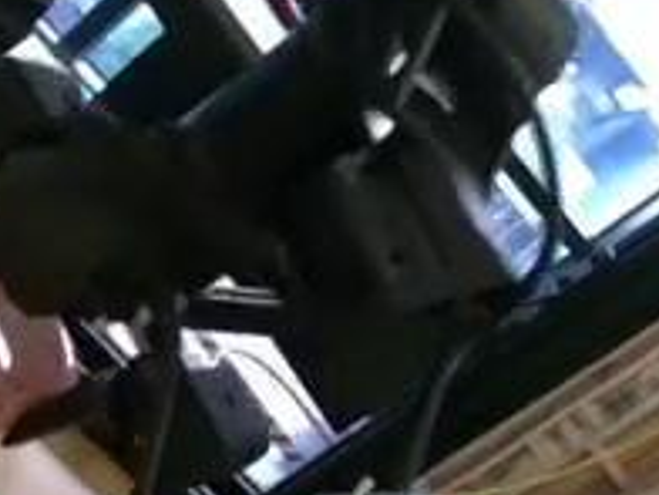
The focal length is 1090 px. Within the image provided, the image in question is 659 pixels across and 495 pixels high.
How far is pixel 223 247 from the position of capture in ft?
1.255

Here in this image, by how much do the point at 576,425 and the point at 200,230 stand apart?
326.7 centimetres

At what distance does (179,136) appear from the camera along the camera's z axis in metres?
0.397

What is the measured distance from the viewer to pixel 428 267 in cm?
34.7

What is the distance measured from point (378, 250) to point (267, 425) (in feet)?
0.378

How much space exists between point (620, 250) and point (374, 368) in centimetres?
26.8

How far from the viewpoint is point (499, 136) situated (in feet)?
1.279

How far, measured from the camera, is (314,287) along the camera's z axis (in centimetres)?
36.0

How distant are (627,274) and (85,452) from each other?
1.039 ft

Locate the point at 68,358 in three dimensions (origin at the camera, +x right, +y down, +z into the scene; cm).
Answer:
(-11.4, 4.9, 46.5)

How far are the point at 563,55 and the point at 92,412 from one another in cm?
21.8

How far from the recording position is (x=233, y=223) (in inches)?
15.21

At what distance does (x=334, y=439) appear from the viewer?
64.3cm

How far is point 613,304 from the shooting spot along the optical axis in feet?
1.923

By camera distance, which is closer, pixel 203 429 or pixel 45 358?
pixel 203 429

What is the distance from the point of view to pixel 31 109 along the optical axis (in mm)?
418

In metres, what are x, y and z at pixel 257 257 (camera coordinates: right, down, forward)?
(-0.026, 0.004, 0.381)

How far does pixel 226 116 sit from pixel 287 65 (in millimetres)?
28

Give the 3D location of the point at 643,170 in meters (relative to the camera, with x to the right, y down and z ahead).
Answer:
(0.999, -0.239, 3.613)
